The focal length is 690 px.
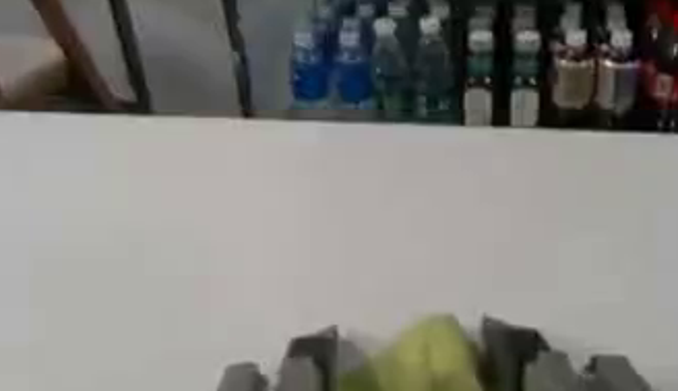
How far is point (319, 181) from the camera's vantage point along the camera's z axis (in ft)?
1.072

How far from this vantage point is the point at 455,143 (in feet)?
1.133

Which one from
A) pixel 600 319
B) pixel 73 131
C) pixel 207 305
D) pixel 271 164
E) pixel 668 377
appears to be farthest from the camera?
pixel 73 131

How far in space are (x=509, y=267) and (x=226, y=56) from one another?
1.685 m

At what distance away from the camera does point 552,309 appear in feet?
0.778

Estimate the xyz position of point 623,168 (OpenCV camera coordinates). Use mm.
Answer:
(134, -13, 311)

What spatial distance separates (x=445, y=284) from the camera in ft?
0.839

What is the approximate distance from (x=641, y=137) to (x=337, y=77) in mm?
850

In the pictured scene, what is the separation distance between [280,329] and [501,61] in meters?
0.957

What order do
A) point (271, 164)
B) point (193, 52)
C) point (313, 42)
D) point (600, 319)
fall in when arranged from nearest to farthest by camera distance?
point (600, 319) < point (271, 164) < point (313, 42) < point (193, 52)

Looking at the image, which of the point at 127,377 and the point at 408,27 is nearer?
the point at 127,377

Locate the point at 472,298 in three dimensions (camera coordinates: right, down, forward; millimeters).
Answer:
(49, 38, 247)

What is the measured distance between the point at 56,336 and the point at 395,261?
5.01 inches

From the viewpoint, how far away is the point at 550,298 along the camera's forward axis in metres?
0.243

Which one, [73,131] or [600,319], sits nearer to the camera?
[600,319]

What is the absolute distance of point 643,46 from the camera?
1.029 m

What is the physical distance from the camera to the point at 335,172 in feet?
1.092

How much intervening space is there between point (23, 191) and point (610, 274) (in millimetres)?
275

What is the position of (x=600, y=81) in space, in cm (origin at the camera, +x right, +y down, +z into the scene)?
(41.0, -17.8, 104.0)

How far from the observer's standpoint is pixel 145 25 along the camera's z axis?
188.4 centimetres

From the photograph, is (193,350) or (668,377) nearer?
(668,377)

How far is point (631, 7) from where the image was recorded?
1.105 metres

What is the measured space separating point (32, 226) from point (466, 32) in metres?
0.920
